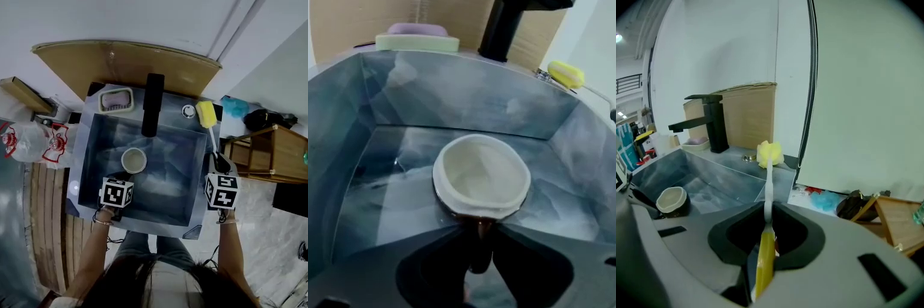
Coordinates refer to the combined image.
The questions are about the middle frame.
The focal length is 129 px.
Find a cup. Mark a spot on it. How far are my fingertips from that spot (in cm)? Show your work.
Where the fingertips would meet: pixel (490, 222), depth ~ 11.0 cm
Cup: pixel (481, 172), depth ~ 16.1 cm
Forward = object depth - fingertip depth = 16.1 - 11.0 = 5.1 cm
Right of the fingertips ~ -0.9 cm
Down from the fingertips ~ -4.1 cm
Distance = sqrt(forward**2 + right**2 + down**2) = sqrt(5.1**2 + (-0.9)**2 + (-4.1)**2) = 6.6 cm
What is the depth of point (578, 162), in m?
0.244
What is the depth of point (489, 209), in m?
0.086
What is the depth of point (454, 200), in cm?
8.4
